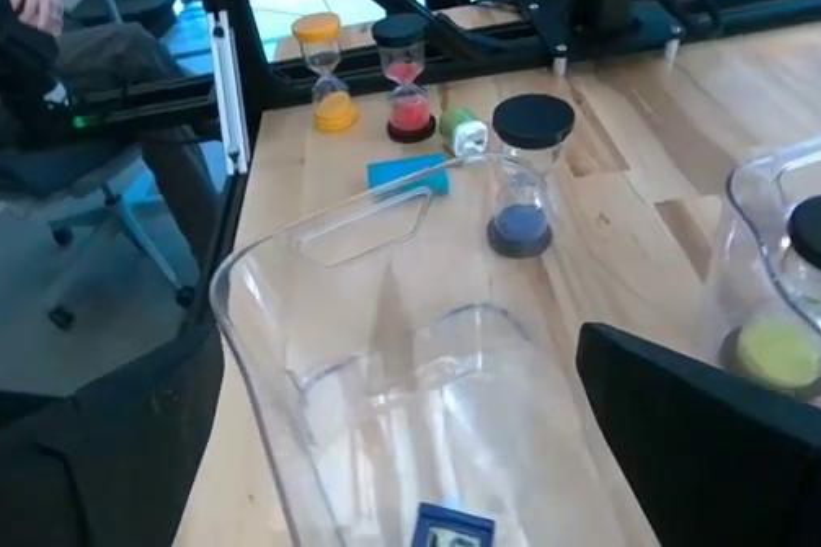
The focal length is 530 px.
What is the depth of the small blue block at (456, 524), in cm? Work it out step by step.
Real span: about 3.4 cm
Edge pixels: (417, 524), (493, 524)
Span in the image = 493 - 417 = 76 px
Distance from the camera = focal length * real span / span in the image = 530 * 3.4 / 76 = 23.7 cm
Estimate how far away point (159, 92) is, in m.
0.599
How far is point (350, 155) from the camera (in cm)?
48.1
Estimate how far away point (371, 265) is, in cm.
38.0
